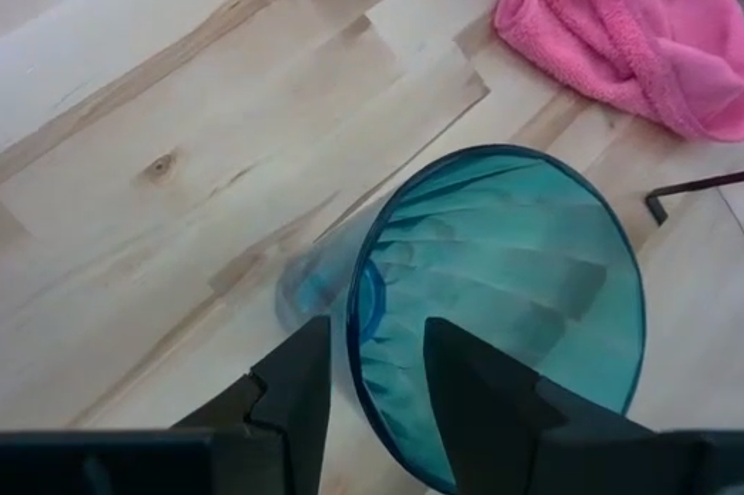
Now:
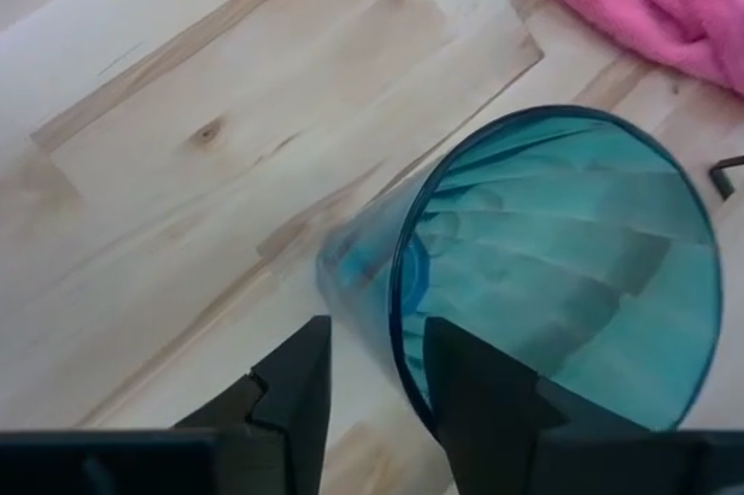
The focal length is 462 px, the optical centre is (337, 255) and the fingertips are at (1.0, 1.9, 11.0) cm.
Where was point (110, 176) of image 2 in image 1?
[58, 210]
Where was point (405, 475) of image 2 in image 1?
out of view
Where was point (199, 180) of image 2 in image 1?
[152, 213]
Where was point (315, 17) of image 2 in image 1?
[270, 54]
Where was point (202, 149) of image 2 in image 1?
[154, 182]
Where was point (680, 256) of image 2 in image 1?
[613, 282]
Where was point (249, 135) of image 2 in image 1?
[203, 168]
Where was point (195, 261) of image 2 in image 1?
[149, 293]
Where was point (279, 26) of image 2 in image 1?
[233, 62]
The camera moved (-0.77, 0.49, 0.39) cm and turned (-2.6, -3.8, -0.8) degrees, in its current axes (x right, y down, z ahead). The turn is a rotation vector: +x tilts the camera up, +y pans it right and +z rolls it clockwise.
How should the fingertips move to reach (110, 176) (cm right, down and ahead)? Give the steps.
Match in image 1: (58, 210)
Lens distortion: small
Without the rotation = (58, 210) rotated by (2.6, 3.8, 0.8) degrees = (98, 187)
Shift in x = 98 - 110 = -12 px
Pixels from centre = 98 - 337 = -239 px
Depth = (focal length · move right - pixels from centre · move ahead) / shift = (462 · (-0.77) - (-239) · 0.39) / (-12) = (-355.74 - (-93.21)) / (-12) = -262.53 / (-12) = 21.9 cm
Right of the camera ≈ -10.9 cm
Down from the camera ≈ -3.8 cm
From the fingertips = (right, down, depth) - fingertips = (-10.9, -3.8, 21.9) - (1.0, 1.9, 11.0) = (-11.9, -5.7, 10.9) cm
Would the fingertips close on that exact spot? no
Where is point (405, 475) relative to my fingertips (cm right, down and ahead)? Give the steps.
Match in image 1: out of view, so can't triangulate
Depth by eye ≈ 26.4 cm
Right of the camera = (x - centre x) · depth / focal length = (405 - 337) · 26.4 / 462 = 3.9 cm
Down from the camera = (y - centre y) · depth / focal length = (475 - 255) · 26.4 / 462 = 12.6 cm
From the fingertips = (right, down, depth) - fingertips = (3.9, 12.6, 26.4) - (1.0, 1.9, 11.0) = (2.9, 10.7, 15.4) cm
Would the fingertips close on that exact spot? no
